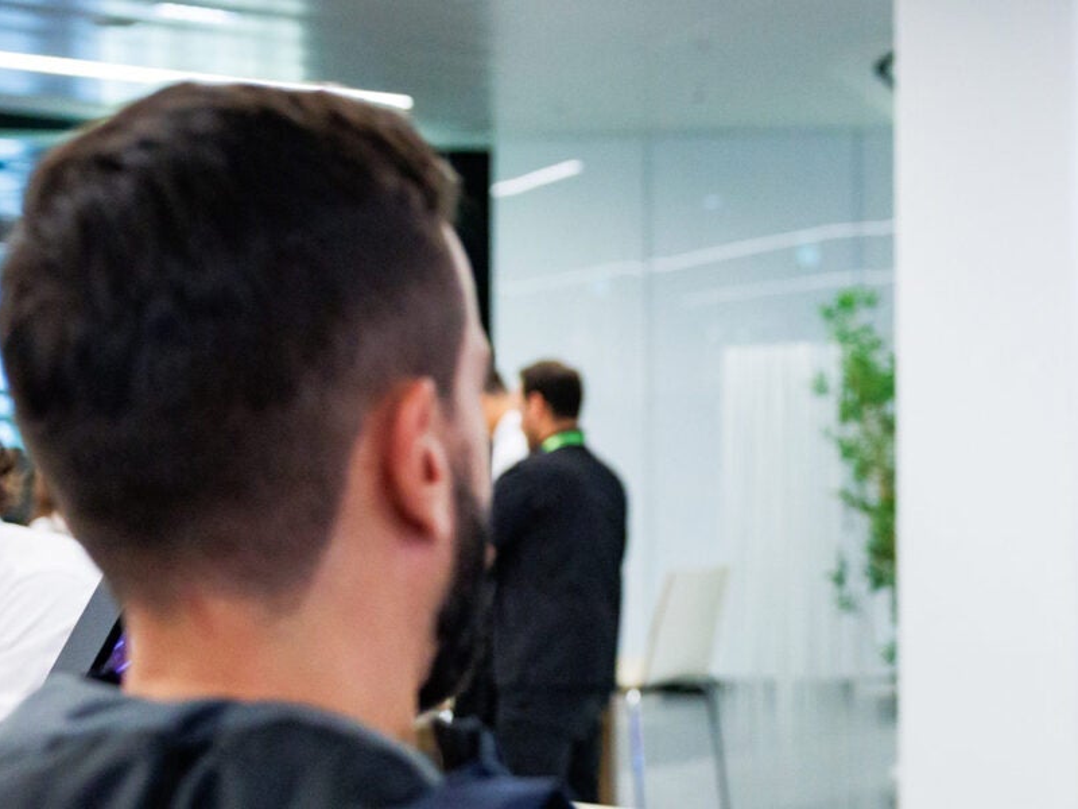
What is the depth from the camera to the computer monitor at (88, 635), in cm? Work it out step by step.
Edges: (102, 583), (54, 674)
True span parallel to the image plane ≈ 8.9 cm
Apparent span = √((102 − 54)² + (674 − 583)²) = 103 px
Focal length ≈ 2040 px
Distance from the camera = focal length × true span ÷ apparent span = 2040 × 8.9 ÷ 103 = 176.3 cm
